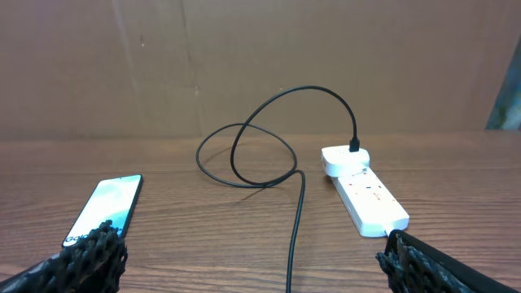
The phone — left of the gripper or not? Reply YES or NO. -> YES.
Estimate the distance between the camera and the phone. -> 40.6 cm.
